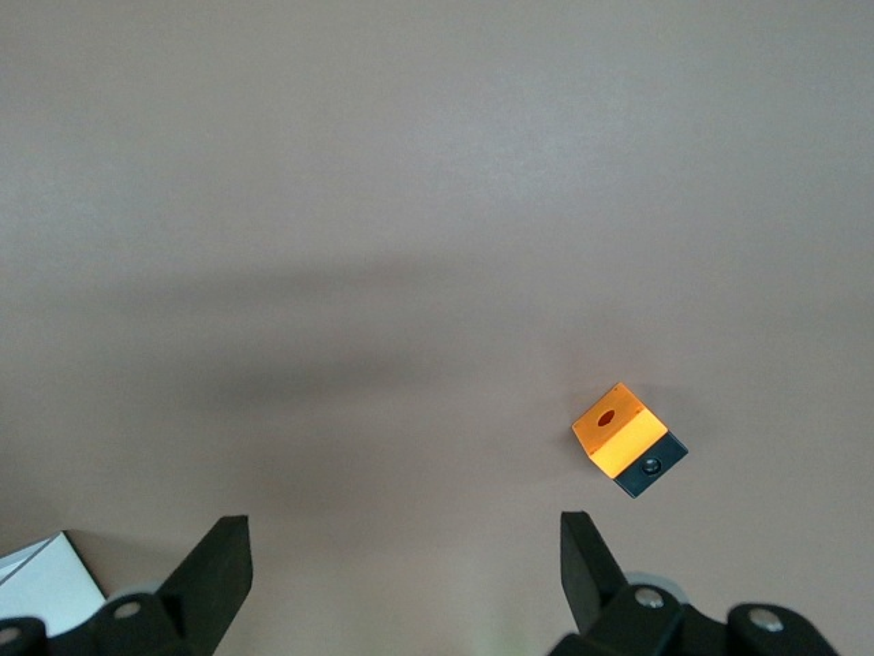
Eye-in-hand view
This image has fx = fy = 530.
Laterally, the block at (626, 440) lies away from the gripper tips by 0.188 metres right.
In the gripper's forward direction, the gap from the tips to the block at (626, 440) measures 0.322 metres.
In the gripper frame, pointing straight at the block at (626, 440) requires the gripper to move down.
